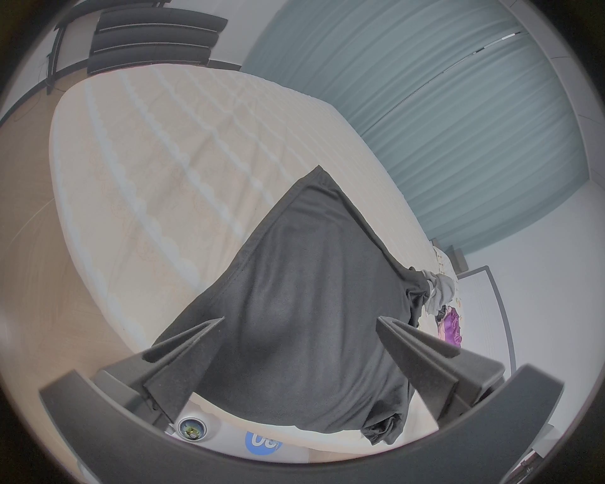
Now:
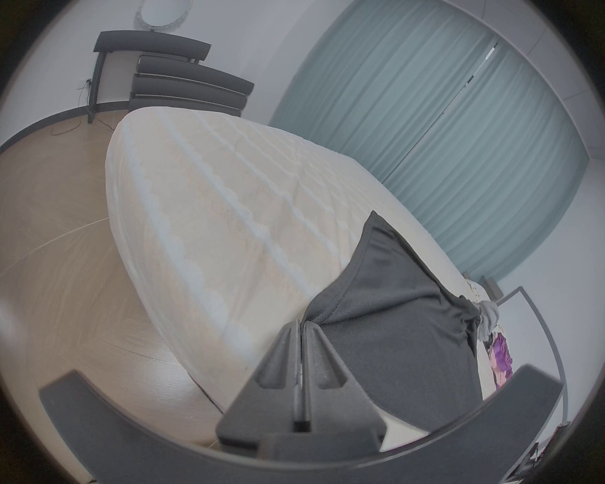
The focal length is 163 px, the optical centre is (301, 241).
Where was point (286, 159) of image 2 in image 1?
[213, 109]
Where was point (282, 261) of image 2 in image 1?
[155, 236]
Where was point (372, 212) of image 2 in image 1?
[317, 167]
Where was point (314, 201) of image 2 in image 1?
[225, 158]
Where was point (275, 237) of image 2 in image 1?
[154, 210]
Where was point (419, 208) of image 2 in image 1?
[398, 166]
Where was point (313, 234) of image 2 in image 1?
[204, 200]
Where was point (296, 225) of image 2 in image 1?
[184, 192]
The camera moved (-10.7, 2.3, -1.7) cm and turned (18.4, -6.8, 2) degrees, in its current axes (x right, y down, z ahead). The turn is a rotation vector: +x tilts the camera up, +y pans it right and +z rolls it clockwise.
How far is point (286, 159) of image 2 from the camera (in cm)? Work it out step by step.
Same point in image 1: (213, 109)
Lens distortion: too large to triangulate
Estimated depth: about 33.2 cm
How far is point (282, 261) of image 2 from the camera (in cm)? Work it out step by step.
Same point in image 1: (155, 236)
Lens distortion: too large to triangulate
Estimated depth: about 15.3 cm
